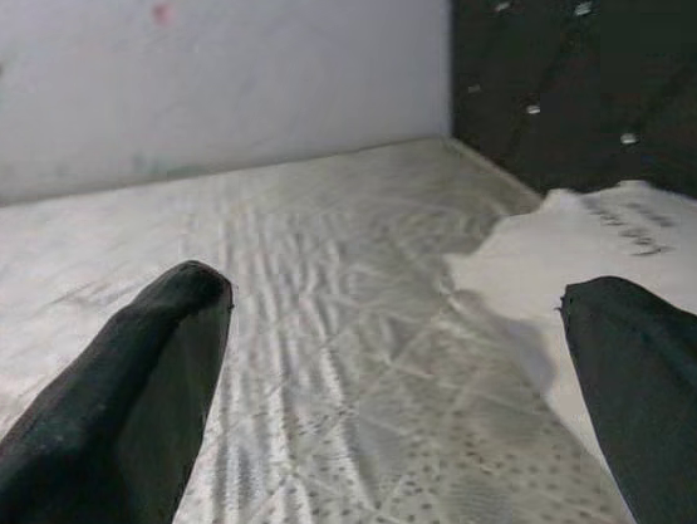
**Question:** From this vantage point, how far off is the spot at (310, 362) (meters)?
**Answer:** About 0.688 meters

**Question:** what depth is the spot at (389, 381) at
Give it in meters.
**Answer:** About 0.645 meters

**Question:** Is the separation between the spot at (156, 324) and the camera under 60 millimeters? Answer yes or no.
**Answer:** No

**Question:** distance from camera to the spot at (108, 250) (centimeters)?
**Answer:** About 104.6 centimeters

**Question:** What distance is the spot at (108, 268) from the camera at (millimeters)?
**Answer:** About 980 millimeters

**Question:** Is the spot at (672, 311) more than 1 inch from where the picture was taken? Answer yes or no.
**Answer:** Yes

